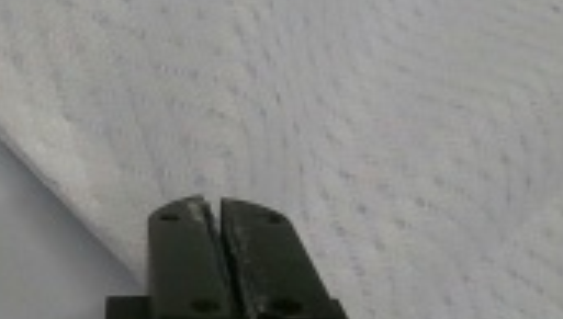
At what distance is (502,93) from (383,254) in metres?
0.061

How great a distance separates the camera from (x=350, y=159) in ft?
0.539

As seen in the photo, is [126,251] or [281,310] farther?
[126,251]

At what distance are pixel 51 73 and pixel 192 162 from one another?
3.1 cm

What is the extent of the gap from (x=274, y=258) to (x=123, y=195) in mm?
38

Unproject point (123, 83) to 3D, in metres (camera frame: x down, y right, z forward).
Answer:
(-0.015, -0.030, 0.137)

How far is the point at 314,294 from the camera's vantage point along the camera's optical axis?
8.9 cm

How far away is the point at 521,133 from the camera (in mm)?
189

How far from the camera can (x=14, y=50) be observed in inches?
5.05

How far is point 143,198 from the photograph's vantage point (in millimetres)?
127

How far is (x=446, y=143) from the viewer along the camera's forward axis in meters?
0.178

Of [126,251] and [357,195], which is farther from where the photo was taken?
[357,195]

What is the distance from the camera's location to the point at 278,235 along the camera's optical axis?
0.108 m

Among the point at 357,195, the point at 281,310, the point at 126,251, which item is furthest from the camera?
the point at 357,195

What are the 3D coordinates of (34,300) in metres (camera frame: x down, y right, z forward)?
(0.025, -0.043, 0.118)

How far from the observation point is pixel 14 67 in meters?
0.127

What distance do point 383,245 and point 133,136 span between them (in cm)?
5.8

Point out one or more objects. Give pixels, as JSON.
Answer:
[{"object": "mesh bag", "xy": [462, 67]}]
